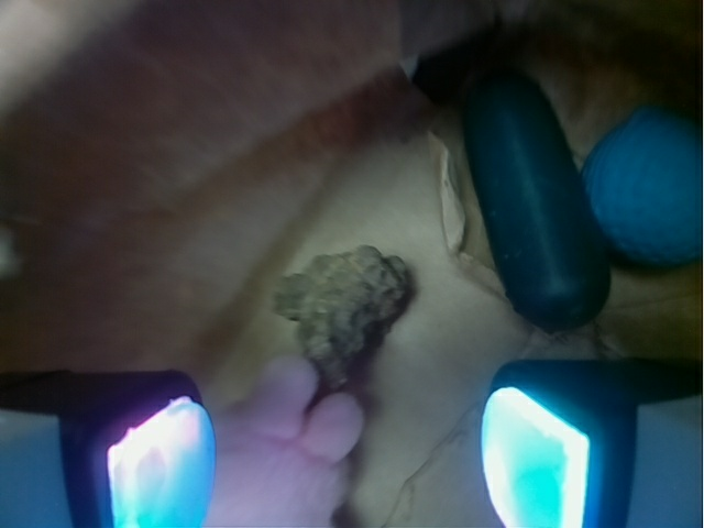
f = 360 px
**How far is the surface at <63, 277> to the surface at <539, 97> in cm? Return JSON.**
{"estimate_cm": 13.0}

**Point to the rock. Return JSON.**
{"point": [347, 303]}

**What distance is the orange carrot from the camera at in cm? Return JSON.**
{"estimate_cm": null}

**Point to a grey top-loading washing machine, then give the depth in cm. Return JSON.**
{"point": null, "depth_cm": null}

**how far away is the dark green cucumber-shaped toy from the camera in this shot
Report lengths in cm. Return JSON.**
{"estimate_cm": 8.8}

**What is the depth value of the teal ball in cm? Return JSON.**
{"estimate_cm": 7.8}

